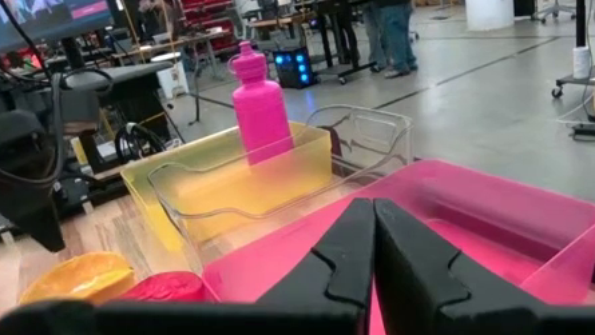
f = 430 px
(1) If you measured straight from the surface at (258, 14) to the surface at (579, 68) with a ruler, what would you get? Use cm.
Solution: About 405.8 cm.
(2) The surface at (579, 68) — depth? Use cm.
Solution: Maybe 305.2 cm.
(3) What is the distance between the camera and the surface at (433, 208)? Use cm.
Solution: Roughly 45.0 cm.
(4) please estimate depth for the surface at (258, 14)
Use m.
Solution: The depth is 5.815 m.
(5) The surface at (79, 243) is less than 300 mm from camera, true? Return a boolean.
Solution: false
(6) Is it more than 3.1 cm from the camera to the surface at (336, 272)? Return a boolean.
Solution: true
